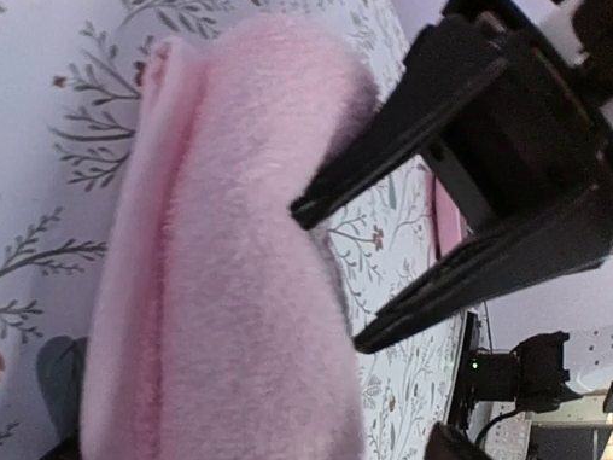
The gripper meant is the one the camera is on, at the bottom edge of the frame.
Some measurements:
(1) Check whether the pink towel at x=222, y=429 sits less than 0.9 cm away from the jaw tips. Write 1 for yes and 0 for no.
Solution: 0
